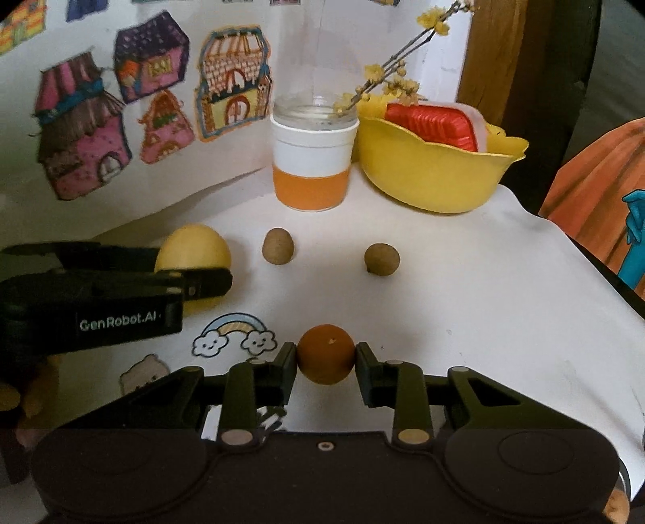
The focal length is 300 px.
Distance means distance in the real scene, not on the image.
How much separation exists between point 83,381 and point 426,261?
0.992ft

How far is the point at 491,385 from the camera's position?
7.5 centimetres

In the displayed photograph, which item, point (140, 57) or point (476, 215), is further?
point (476, 215)

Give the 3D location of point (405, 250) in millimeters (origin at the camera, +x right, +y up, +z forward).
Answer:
(75, 26, 275)

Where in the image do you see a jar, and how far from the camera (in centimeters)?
(311, 157), 25.4 centimeters

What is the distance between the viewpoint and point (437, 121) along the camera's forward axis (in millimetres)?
256

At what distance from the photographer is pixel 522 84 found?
0.32 m

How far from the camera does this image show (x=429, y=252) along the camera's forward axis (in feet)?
0.91

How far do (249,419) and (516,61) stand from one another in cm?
47.7

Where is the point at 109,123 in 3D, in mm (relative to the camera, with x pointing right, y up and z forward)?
(-161, 115, 158)

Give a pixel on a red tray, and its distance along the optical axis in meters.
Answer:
[435, 125], 0.260 meters

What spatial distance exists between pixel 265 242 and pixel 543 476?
0.760 feet

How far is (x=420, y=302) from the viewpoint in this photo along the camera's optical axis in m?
0.23

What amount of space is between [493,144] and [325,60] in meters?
0.23

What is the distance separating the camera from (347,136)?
0.810 feet

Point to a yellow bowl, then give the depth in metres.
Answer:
[435,169], 0.255 metres

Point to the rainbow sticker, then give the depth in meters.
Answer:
(234,320), 0.207 meters

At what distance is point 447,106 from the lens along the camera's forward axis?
245 mm

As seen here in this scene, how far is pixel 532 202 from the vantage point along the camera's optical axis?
541mm

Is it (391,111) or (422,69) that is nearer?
(391,111)
